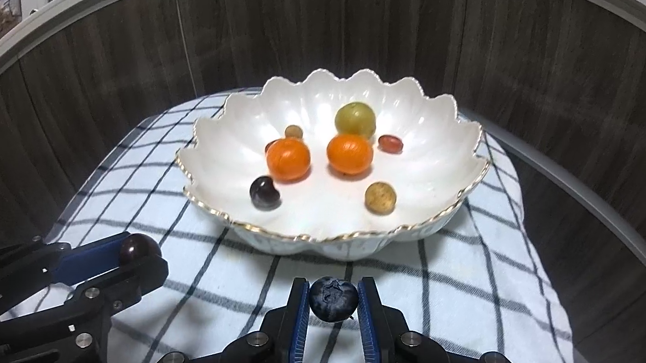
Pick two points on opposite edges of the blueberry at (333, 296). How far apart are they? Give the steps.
Actual size ≈ 1.9 cm
Opposite edges: (328, 322), (337, 278)
Size in pixels = √((337 - 328)² + (322 - 278)²) = 45 px
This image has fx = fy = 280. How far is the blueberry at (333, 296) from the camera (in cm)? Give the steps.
Distance = focal length × actual size / size in pixels = 280 × 1.9 / 45 = 11.8 cm
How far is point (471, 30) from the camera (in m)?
0.412
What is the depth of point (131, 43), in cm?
40.0
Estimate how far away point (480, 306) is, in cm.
18.0
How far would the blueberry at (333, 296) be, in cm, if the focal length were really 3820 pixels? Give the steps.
Distance = focal length × actual size / size in pixels = 3820 × 1.9 / 45 = 161.3 cm
